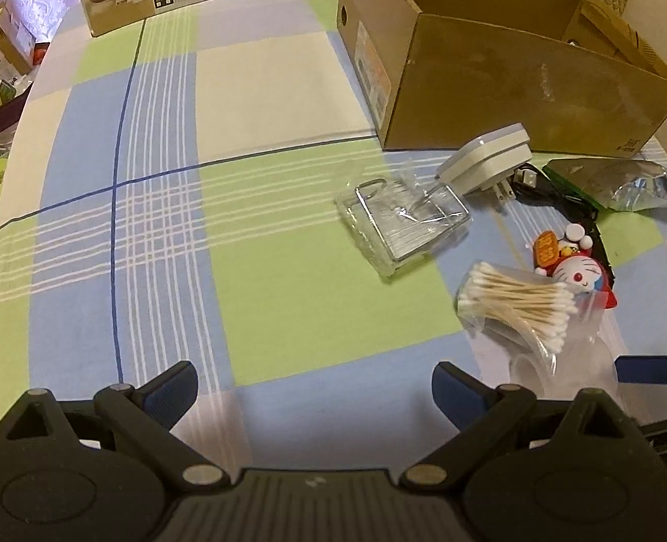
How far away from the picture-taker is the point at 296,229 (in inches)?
10.22

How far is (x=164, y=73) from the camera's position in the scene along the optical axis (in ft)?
1.060

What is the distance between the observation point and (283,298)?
23.7 cm

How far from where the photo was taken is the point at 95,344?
0.685 feet

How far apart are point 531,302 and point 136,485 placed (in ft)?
0.739

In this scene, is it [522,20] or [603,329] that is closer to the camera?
[603,329]

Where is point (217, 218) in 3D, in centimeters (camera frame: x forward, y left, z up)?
(25.8, 8.1, 3.7)

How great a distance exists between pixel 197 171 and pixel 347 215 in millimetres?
121

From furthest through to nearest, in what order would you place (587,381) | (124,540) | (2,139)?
1. (2,139)
2. (587,381)
3. (124,540)

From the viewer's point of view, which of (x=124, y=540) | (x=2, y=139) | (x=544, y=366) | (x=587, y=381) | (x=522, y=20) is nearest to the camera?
(x=124, y=540)

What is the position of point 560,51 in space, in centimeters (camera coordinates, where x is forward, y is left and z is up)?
(20.5, -16.6, 15.7)

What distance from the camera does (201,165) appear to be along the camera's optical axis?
277 millimetres

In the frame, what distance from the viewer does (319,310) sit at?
0.236 m

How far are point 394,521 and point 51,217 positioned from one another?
318mm

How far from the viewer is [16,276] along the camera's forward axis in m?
0.220

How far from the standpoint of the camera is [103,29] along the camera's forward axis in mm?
348

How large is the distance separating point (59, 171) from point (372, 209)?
27.0cm

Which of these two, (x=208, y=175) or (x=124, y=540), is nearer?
(x=124, y=540)

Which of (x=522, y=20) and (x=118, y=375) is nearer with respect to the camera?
(x=118, y=375)

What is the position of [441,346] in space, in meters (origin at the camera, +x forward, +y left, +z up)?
(0.232, -0.069, -0.048)

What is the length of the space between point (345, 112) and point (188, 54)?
7.49 inches

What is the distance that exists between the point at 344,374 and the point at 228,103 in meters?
0.250

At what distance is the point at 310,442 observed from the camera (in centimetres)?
20.0
